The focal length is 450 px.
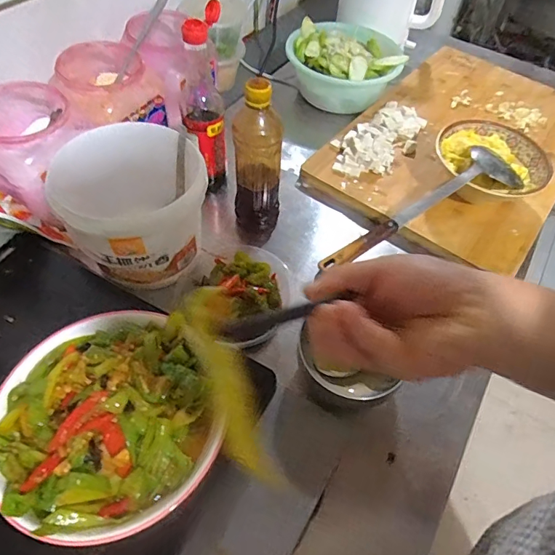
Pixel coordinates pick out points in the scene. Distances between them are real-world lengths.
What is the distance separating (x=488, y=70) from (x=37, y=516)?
1.034 m

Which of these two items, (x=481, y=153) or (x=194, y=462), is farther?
(x=481, y=153)

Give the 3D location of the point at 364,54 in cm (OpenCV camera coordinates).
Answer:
(16.1, -41.4, 80.8)

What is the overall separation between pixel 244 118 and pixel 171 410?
34.0 centimetres

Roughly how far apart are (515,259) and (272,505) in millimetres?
462

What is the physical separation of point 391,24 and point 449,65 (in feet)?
0.495

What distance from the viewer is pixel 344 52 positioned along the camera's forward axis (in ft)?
2.631

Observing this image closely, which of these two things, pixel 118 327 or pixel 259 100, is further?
pixel 259 100

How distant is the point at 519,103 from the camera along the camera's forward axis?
2.726ft

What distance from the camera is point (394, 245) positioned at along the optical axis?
2.134 feet

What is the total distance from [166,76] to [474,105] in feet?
1.854

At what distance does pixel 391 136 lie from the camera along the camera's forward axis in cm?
74.9

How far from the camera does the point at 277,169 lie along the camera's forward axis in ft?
1.930

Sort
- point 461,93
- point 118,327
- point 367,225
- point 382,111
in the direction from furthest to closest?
1. point 461,93
2. point 382,111
3. point 367,225
4. point 118,327

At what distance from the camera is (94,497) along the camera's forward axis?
353 mm

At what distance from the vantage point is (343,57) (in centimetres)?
80.0

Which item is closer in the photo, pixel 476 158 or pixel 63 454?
pixel 63 454

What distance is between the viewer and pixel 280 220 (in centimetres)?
66.3

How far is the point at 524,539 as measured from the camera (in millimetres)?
379

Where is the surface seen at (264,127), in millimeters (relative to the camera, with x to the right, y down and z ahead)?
(-15, -183, 540)

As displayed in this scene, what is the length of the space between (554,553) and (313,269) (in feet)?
1.355

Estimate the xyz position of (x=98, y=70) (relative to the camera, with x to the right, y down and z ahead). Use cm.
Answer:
(-28.6, -33.4, 72.4)

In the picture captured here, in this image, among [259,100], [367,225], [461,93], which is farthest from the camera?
[461,93]
